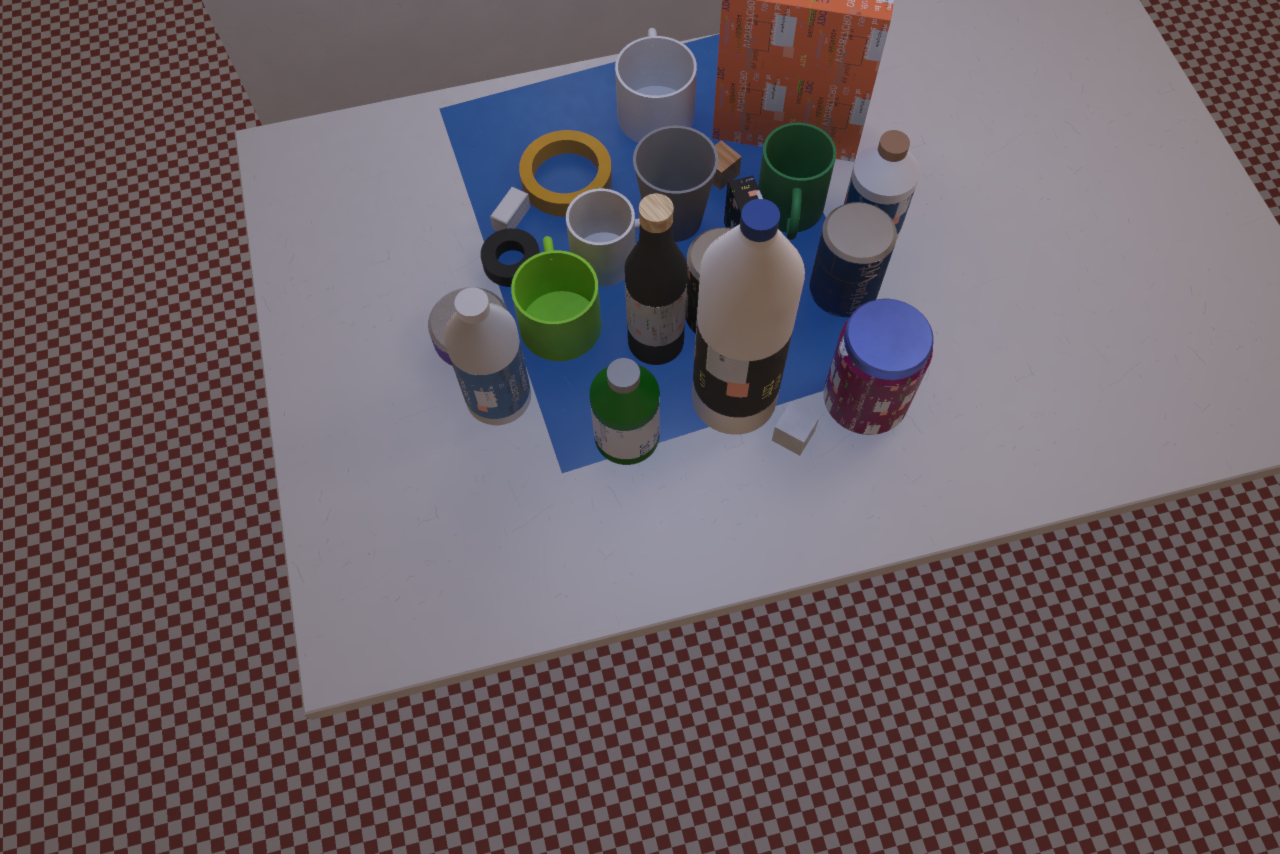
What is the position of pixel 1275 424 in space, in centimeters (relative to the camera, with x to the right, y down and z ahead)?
(64.7, -0.3, 110.1)

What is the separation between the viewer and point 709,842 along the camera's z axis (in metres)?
1.563

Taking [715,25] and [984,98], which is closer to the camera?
[984,98]

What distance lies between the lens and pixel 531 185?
3.976ft

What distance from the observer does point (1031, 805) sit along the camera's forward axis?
5.182 ft

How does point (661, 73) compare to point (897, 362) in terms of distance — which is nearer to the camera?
point (897, 362)

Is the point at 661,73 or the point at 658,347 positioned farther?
the point at 661,73

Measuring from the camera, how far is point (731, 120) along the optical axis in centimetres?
123.2

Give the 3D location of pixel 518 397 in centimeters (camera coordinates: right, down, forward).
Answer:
(-12.2, -3.0, 108.2)

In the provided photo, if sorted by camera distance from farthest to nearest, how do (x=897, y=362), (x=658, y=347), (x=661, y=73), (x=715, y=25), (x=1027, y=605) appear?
(x=1027, y=605)
(x=715, y=25)
(x=661, y=73)
(x=658, y=347)
(x=897, y=362)

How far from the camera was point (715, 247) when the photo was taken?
89.9 centimetres

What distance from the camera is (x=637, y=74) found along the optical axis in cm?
127.3

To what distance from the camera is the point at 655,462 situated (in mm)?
1091

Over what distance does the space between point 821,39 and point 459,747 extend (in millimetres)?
1119

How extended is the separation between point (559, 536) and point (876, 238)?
430mm

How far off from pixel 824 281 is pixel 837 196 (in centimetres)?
16.1

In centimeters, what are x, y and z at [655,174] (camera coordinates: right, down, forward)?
(1.7, -27.8, 118.9)

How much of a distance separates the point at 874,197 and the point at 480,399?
17.87 inches

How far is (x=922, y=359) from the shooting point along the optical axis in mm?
988

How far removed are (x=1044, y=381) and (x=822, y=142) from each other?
0.345 metres

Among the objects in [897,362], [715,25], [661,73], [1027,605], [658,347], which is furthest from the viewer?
[1027,605]

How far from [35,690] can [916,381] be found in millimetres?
1435

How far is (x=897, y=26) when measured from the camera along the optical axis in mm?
1340
